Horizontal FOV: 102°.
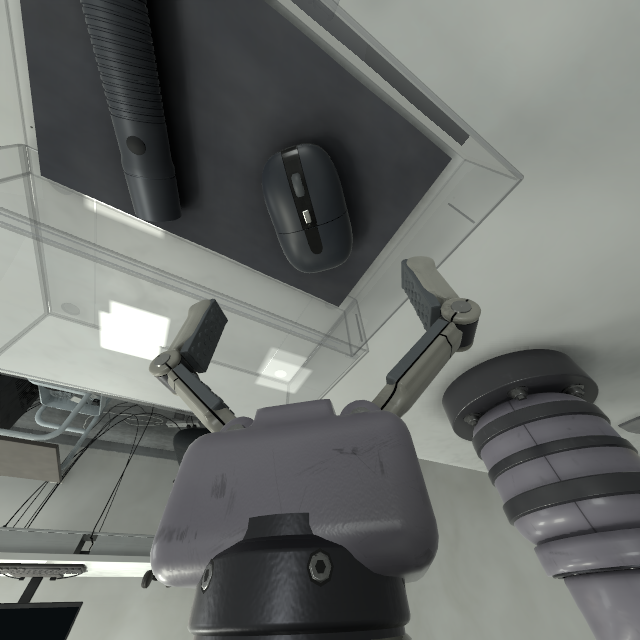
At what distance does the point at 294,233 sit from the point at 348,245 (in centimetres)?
4.7

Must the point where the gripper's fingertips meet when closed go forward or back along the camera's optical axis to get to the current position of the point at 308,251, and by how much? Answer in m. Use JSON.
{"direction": "forward", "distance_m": 0.079}

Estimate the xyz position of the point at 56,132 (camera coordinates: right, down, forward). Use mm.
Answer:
(-188, -134, 181)

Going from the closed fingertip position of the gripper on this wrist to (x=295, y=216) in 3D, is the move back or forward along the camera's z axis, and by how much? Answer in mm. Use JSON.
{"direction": "forward", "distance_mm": 63}

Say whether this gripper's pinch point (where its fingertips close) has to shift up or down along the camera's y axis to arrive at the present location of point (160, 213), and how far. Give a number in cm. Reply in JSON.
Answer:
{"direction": "up", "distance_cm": 6.5}

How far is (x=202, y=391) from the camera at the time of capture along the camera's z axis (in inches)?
3.32

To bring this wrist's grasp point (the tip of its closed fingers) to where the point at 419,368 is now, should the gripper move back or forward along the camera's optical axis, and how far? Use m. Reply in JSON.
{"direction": "back", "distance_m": 0.055}

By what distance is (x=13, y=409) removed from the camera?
55.97 inches

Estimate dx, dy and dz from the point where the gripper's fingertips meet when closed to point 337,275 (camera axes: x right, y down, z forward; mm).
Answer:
(24, -32, 137)

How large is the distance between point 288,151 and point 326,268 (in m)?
0.092

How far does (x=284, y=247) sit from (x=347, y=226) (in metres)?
0.054

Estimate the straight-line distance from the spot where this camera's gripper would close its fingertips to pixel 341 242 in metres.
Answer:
0.095

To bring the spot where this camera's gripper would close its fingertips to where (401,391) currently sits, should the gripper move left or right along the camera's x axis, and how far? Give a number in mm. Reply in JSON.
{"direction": "right", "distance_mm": 29}

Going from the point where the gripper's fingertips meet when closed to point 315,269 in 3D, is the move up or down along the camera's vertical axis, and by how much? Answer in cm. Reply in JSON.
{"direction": "up", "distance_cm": 3.0}

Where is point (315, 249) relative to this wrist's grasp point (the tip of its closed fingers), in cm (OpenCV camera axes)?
(0.3, -4.3, 7.8)

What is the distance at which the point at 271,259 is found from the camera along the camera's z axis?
9.88 inches

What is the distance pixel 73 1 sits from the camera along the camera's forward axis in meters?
0.144

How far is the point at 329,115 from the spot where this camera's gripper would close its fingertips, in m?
0.140

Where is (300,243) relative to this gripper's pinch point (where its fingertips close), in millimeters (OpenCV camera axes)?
(-9, -46, 75)

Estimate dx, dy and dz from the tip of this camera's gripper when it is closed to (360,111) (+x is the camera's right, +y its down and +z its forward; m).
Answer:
(0.035, -0.132, 0.051)
